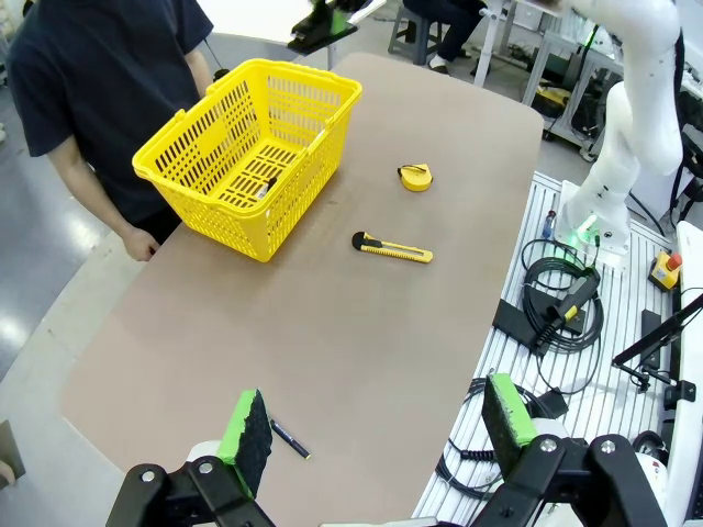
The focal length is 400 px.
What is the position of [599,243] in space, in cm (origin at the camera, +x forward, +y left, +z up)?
(85.3, -61.8, 6.1)

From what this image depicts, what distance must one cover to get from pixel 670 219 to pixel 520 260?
5.536 ft

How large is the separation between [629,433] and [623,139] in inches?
24.92

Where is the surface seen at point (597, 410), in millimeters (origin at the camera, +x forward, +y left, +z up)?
(686, -518, -299)

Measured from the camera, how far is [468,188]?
792 mm

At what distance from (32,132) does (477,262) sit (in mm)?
891

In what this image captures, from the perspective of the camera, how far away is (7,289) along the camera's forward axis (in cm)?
157.7

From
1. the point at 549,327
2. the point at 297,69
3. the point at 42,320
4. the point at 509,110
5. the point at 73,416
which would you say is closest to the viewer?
the point at 73,416

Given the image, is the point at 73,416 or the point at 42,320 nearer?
the point at 73,416

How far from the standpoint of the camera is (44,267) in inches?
65.31

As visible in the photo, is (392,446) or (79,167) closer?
(392,446)

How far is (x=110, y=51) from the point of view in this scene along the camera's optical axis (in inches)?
22.35

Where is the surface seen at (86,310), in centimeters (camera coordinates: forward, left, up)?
(155.2, 121.6, -19.6)

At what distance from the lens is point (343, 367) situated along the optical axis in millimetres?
593

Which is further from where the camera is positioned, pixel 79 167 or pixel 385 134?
pixel 385 134

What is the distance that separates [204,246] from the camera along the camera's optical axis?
69.8 centimetres

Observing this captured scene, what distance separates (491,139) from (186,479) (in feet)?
3.121

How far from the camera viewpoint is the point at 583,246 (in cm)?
87.7

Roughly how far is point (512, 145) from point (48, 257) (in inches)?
85.23

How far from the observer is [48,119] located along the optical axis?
566mm

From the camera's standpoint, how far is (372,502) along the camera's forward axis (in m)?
0.487

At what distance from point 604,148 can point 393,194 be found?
51.3 centimetres

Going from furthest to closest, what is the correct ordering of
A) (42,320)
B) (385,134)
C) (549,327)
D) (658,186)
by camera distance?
1. (658,186)
2. (42,320)
3. (385,134)
4. (549,327)
